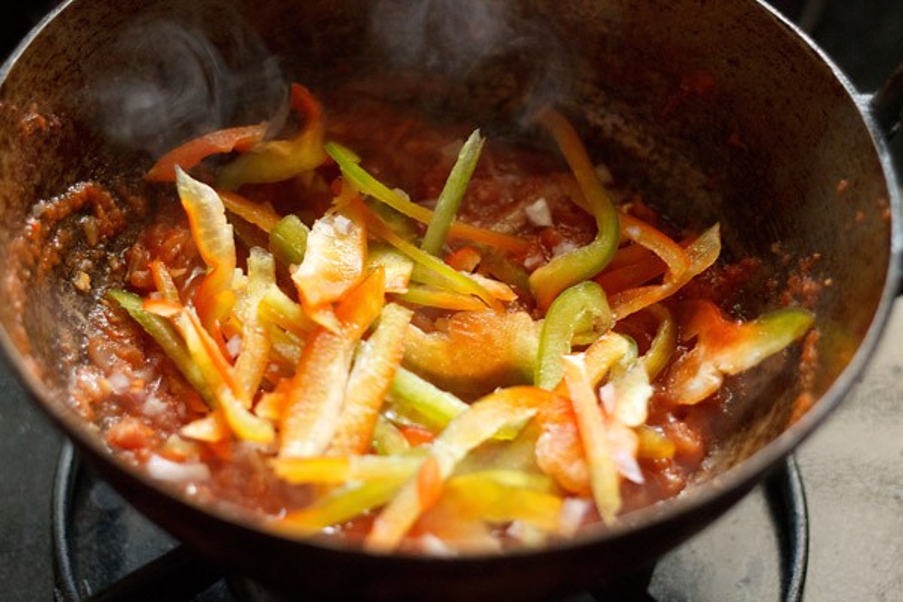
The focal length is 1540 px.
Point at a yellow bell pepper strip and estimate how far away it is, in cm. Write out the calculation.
Location: (598, 208)
Edge pixels: (563, 116), (575, 283)
Size in pixels = sqrt((575 - 563)^2 + (283 - 116)^2) = 167 px
Real size: about 4.9 cm
Distance = focal length * real size / size in pixels = 1540 * 4.9 / 167 = 45.2 cm
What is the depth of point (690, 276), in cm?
44.7
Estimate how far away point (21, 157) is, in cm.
41.7
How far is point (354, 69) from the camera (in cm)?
48.7
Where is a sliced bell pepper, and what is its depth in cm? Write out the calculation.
Location: (414, 208)
Edge pixels: (327, 152), (527, 252)
Size in pixels = sqrt((527 - 327)^2 + (252 - 152)^2) = 224 px
Real size: about 6.7 cm
Distance = focal length * real size / size in pixels = 1540 * 6.7 / 224 = 46.1 cm
